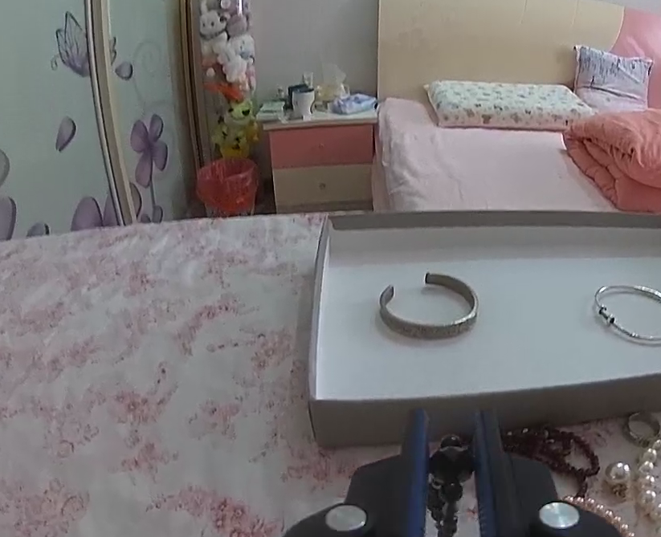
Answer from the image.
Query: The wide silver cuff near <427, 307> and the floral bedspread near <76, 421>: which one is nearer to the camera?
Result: That's the floral bedspread.
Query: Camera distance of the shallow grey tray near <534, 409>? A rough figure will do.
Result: Estimated at 225 mm.
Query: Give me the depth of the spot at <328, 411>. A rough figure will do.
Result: The spot at <328, 411> sits about 228 mm away.
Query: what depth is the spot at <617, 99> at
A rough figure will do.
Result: It's about 1897 mm away.
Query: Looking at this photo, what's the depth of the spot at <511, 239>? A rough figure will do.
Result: I'd estimate 401 mm.
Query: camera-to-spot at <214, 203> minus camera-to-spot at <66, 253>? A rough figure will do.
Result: Roughly 1569 mm farther from the camera.
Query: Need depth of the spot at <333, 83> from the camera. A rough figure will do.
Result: 2128 mm.
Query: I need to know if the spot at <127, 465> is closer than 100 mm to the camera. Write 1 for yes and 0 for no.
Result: 0
